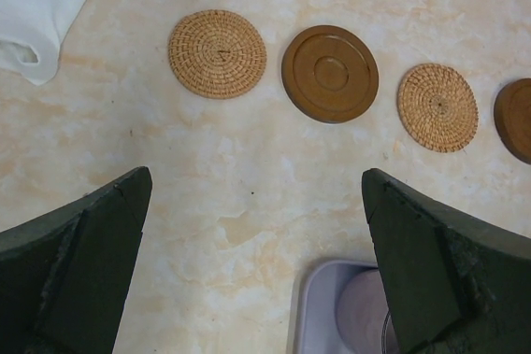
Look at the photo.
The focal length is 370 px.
Question: Is the wooden coaster seen at 329,70 small enough across to fit a 20 cm opening? Answer in JSON.
Answer: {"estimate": true}

Question: width check, the woven coaster seen at 217,51 vs 7 cm: is it wider
Answer in JSON.
Answer: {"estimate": true}

Question: How far back from the lens is the wooden coaster seen at 329,70 in centimeters? Answer in JSON.
Answer: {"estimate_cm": 39}

